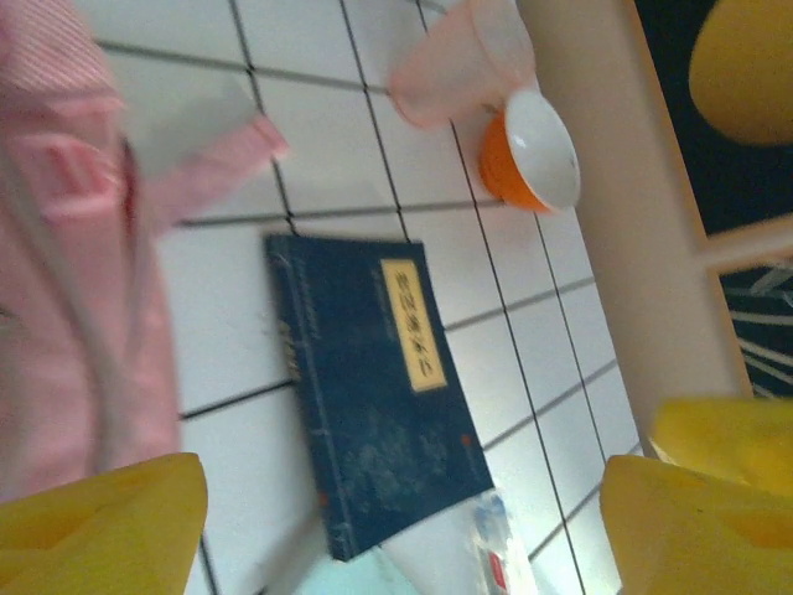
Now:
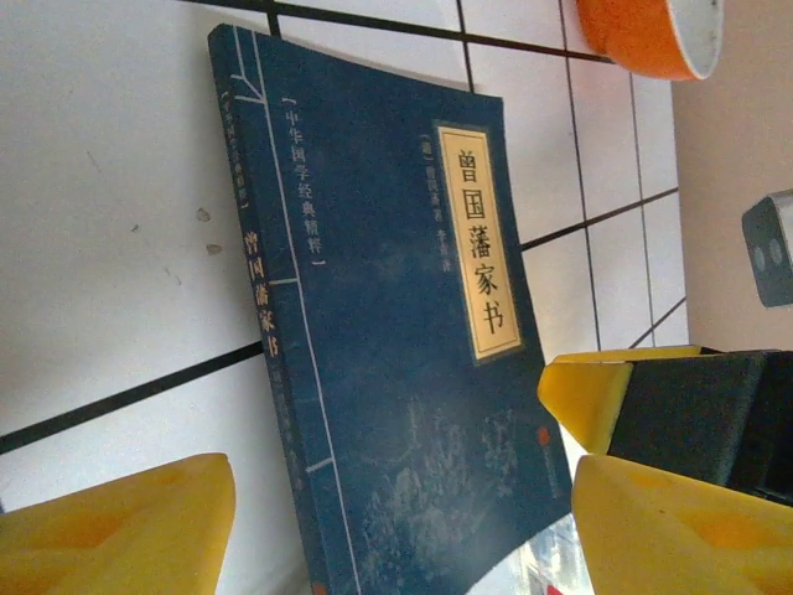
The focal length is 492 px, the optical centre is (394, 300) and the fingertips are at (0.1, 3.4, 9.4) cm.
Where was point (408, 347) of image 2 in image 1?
[369, 382]
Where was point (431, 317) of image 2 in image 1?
[383, 366]
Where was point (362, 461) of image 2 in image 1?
[342, 435]
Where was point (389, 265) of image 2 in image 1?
[358, 339]
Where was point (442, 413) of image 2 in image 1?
[392, 419]
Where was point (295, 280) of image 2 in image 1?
[306, 345]
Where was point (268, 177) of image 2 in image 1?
[290, 298]
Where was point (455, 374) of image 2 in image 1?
[400, 399]
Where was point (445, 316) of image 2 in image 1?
[392, 366]
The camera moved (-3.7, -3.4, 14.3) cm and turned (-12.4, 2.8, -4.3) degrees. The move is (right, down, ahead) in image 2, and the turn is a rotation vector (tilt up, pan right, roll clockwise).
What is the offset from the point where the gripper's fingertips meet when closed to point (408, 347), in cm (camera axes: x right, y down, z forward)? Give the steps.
Same point in image 1: (369, 382)
Lens distortion: small
Corrected for the turn = (369, 382) rotated by (12.4, -2.8, 4.3) degrees = (343, 272)
Shift in y = 272 - 347 = -75 px
Pixels from centre = 272 - 300 = -28 px
Depth = (focal length * move down - pixels from centre * move ahead) / shift = (492 * (-3.4) - (-28) * 14.3) / (-75) = (-1672.8 - (-400.4)) / (-75) = -1272.4 / (-75) = 17.0 cm
Right of the camera = (x - centre x) * depth / focal length = (408 - 394) * 17.0 / 492 = 0.5 cm
Down from the camera = (y - centre y) * depth / focal length = (347 - 300) * 17.0 / 492 = 1.6 cm
From the fingertips = (right, down, depth) - fingertips = (0.5, 1.6, 17.0) - (0.1, 3.4, 9.4) = (0.4, -1.8, 7.6) cm
If I closed now, would that point be between the fingertips? no
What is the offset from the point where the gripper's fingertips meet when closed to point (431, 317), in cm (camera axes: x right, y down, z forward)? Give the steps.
Same point in image 1: (383, 366)
Lens distortion: small
Corrected for the turn = (383, 366) rotated by (12.4, -2.8, 4.3) degrees = (358, 257)
Shift in x = 358 - 431 = -73 px
Pixels from centre = 358 - 394 = -36 px
Depth = (focal length * move right - pixels from centre * move ahead) / shift = (492 * (-3.7) - (-36) * 14.3) / (-73) = (-1820.4 - (-514.8)) / (-73) = -1305.6 / (-73) = 17.9 cm
Right of the camera = (x - centre x) * depth / focal length = (431 - 394) * 17.9 / 492 = 1.3 cm
Down from the camera = (y - centre y) * depth / focal length = (317 - 300) * 17.9 / 492 = 0.6 cm
From the fingertips = (right, down, depth) - fingertips = (1.3, 0.6, 17.9) - (0.1, 3.4, 9.4) = (1.2, -2.8, 8.5) cm
If I closed now, would that point be between the fingertips? no
